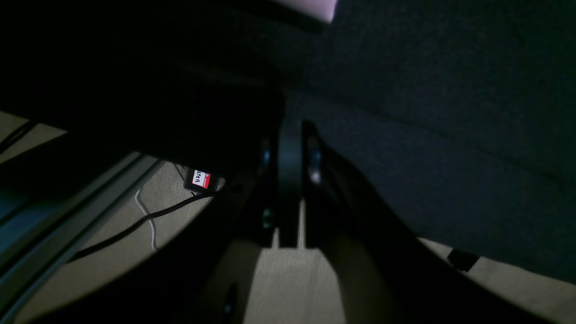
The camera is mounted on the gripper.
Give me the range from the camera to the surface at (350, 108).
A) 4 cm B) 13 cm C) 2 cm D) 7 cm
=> B) 13 cm
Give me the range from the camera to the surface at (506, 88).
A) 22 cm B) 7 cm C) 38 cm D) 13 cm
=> D) 13 cm
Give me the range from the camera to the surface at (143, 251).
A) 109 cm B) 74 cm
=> A) 109 cm
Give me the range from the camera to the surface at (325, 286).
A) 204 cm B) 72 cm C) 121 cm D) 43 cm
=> C) 121 cm
